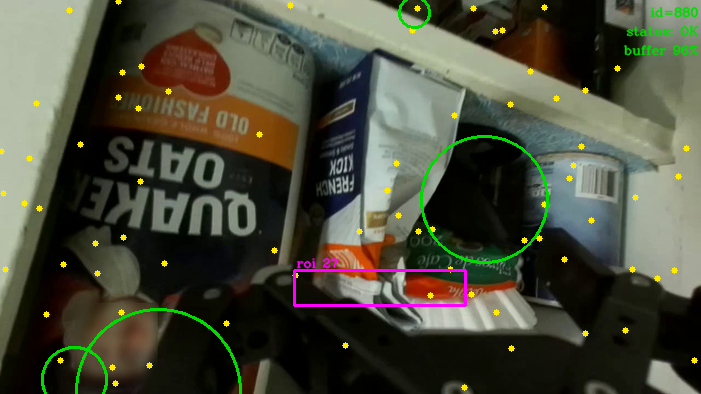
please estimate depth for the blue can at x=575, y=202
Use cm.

About 34.7 centimeters

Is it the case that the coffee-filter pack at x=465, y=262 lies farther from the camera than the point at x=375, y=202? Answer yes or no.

Yes

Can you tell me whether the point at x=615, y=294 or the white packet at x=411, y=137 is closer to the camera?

The point at x=615, y=294

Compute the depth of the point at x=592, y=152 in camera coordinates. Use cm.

About 35.2 centimeters

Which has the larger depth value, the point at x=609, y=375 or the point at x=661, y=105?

The point at x=661, y=105

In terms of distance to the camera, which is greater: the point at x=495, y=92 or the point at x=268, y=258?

The point at x=495, y=92

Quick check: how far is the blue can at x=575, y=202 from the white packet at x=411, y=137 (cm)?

About 19.6 centimeters

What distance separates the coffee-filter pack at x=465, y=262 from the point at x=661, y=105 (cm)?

About 23.2 centimeters

